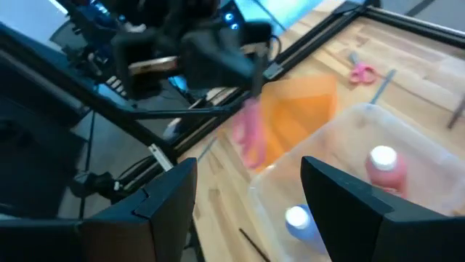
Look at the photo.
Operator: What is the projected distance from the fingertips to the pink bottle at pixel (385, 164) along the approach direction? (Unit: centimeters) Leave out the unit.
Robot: 17.7
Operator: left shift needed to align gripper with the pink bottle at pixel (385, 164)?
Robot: no
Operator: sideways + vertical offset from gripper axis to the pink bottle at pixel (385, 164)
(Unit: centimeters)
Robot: right by 19.1 and down by 9.5
